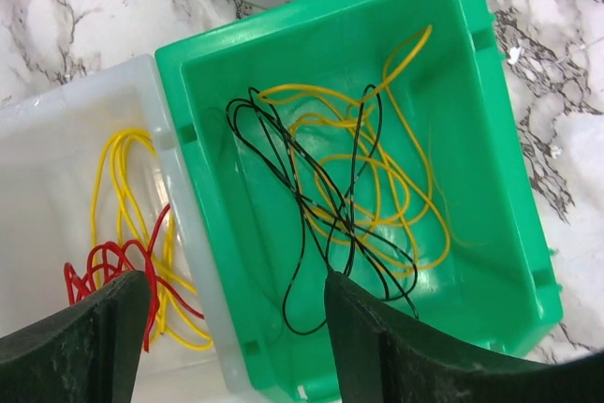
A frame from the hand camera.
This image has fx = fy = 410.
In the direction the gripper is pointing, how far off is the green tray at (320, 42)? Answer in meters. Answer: 0.082
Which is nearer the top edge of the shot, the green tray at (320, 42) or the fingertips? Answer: the green tray at (320, 42)
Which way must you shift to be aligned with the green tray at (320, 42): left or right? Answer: right
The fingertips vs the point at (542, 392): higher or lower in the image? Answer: higher
